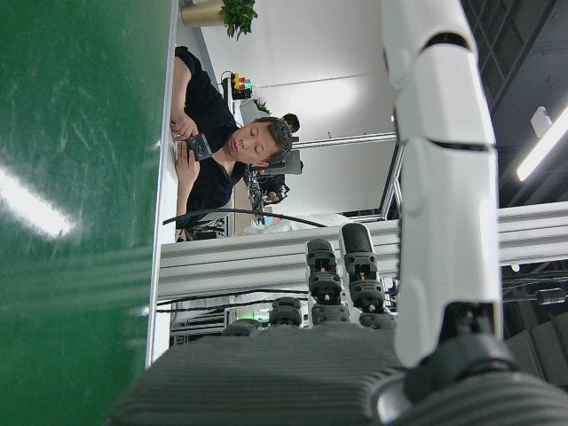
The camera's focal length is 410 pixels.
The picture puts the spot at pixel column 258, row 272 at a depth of 18.2 inches.
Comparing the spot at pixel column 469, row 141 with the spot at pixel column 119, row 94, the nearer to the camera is the spot at pixel column 469, row 141.
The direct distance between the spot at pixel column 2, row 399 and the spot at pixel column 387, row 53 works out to 6.7 inches.
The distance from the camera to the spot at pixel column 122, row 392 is 10.0 inches.
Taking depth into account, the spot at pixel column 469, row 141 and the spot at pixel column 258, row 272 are 16.1 inches apart.
